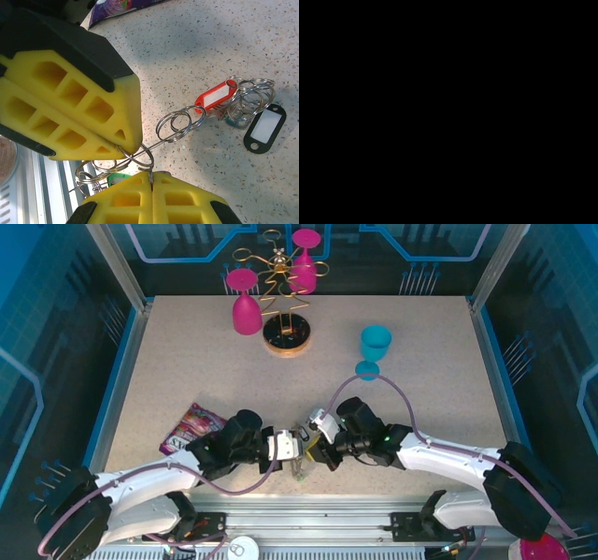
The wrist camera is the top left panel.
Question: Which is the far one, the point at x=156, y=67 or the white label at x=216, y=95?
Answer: the point at x=156, y=67

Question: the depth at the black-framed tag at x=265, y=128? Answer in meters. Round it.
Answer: 0.16 m

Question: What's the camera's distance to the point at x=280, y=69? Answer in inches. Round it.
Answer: 7 in

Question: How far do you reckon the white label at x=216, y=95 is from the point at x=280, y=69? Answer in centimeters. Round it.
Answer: 7 cm

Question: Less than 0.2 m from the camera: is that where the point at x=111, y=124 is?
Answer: yep

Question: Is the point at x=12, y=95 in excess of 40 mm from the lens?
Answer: yep

